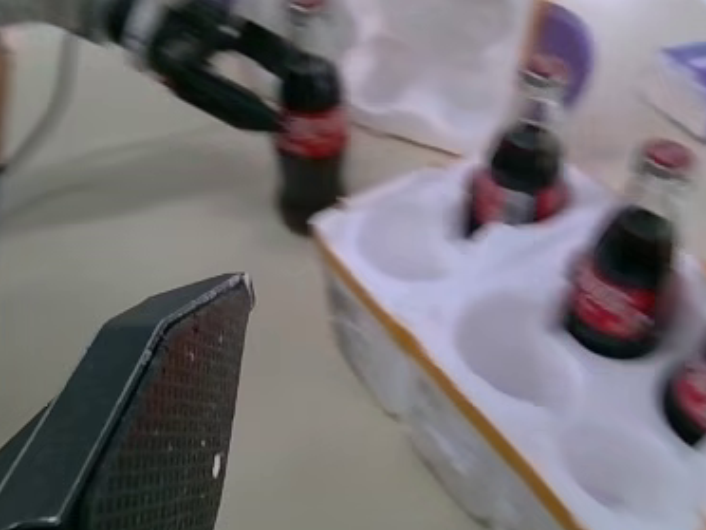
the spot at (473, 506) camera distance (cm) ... 38
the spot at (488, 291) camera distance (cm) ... 40
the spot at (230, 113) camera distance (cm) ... 48
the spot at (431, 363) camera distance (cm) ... 35
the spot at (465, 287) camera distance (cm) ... 40
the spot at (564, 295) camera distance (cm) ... 39
